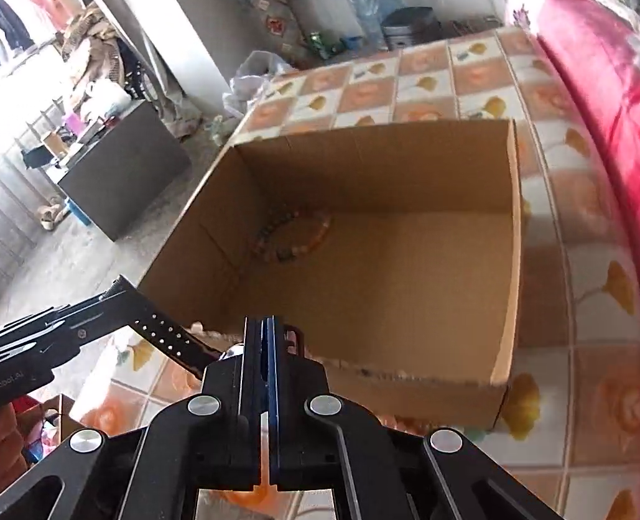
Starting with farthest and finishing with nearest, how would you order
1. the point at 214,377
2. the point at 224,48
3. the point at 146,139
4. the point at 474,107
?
1. the point at 224,48
2. the point at 146,139
3. the point at 474,107
4. the point at 214,377

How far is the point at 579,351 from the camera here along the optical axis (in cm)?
22.4

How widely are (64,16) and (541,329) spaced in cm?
268.0

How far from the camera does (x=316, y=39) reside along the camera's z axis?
180.3cm

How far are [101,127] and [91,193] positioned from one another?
294 mm

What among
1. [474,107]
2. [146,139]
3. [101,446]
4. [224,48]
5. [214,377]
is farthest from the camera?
[224,48]

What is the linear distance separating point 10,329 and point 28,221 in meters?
2.512

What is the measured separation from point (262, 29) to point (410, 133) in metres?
1.917

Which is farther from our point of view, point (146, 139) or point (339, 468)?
point (146, 139)

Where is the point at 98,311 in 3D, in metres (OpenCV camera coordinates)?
(-0.114, 0.029, 0.174)

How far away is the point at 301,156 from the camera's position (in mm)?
367

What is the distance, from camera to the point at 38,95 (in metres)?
1.917

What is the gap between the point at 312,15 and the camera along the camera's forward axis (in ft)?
5.935

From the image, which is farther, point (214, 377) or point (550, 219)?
point (550, 219)

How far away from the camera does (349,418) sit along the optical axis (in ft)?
0.247

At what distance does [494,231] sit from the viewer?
1.044 ft

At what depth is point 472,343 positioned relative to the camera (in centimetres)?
26.7

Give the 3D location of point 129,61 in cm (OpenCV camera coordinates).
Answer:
(-100.4, -107.2, 167.5)

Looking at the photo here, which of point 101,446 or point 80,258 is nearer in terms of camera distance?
point 101,446

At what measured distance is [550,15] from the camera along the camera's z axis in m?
0.461

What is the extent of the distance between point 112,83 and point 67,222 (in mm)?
935

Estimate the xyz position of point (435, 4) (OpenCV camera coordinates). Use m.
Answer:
(0.652, -1.302, 1.607)

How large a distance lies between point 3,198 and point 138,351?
233.5 cm
